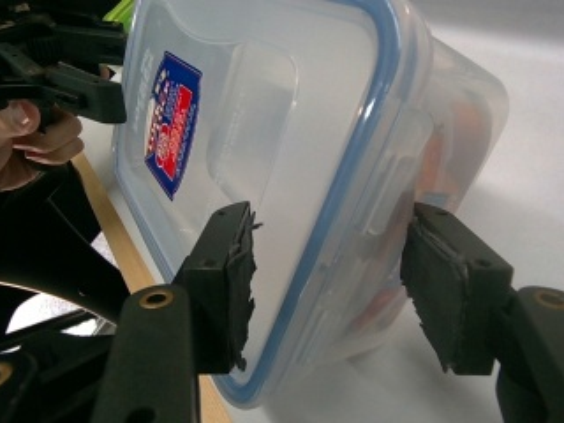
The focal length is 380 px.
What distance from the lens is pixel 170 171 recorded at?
203 mm

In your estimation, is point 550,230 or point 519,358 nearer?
point 519,358

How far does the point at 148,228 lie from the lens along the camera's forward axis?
0.222 m

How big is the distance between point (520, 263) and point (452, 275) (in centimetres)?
8.6

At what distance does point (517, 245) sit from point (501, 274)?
90 mm

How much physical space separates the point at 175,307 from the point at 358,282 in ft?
0.176

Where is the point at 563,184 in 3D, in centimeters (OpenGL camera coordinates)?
(10.9, 1.1, -14.4)

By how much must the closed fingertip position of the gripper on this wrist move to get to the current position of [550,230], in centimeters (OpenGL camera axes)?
(8.8, 0.2, -2.8)

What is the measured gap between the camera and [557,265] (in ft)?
0.437

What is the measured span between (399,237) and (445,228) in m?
0.019

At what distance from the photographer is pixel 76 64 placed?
0.266 m

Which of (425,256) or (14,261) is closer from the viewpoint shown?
(425,256)

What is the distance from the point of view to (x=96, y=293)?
1.628 ft

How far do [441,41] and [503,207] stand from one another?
109 millimetres

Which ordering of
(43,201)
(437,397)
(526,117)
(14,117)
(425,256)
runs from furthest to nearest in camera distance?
1. (43,201)
2. (14,117)
3. (526,117)
4. (437,397)
5. (425,256)

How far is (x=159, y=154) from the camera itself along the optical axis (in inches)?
8.29

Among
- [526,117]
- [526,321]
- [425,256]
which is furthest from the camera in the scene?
[526,117]

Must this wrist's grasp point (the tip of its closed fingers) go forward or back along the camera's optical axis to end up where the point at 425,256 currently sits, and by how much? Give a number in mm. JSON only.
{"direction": "back", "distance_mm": 25}

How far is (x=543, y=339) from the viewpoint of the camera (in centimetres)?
5.7

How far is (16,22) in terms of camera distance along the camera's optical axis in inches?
9.35

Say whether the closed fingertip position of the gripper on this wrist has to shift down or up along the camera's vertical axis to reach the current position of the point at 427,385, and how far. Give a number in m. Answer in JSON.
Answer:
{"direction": "down", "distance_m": 0.056}

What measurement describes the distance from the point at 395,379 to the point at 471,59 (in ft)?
0.526

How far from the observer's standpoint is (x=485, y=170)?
0.164 m

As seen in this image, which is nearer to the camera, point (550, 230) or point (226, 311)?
point (226, 311)

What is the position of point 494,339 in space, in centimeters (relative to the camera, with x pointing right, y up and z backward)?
(4.0, -2.4, -7.1)

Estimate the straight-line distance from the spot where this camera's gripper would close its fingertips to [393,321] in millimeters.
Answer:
67

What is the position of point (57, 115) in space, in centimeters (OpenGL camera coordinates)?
(-16.3, 7.0, -28.2)
